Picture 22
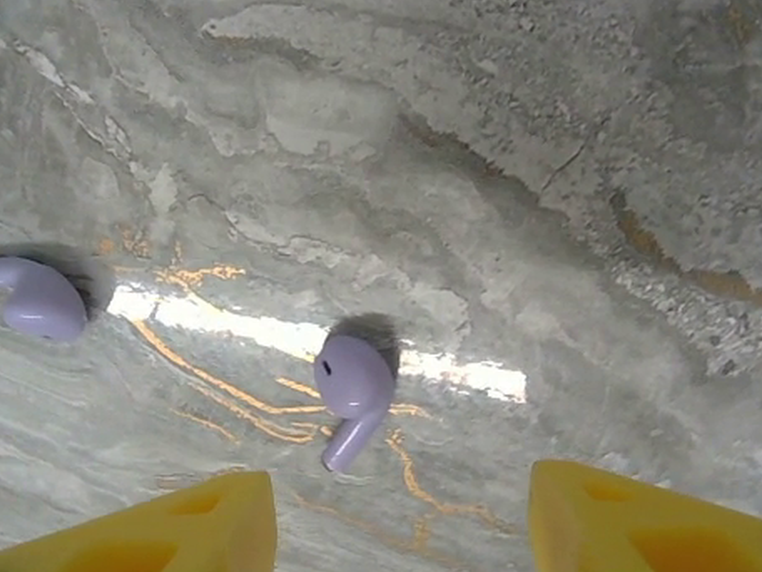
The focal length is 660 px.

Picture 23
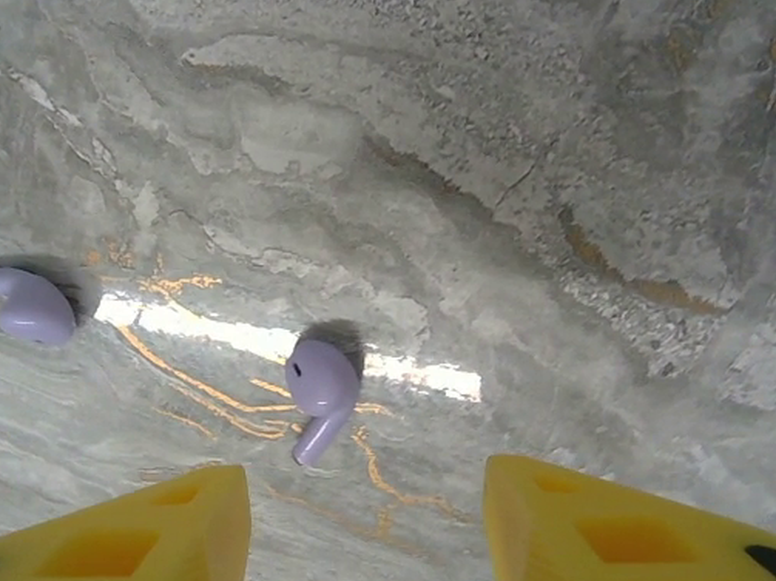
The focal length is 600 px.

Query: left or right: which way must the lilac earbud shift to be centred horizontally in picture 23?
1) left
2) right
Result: 2) right
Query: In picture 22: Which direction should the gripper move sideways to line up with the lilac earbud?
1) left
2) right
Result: 1) left
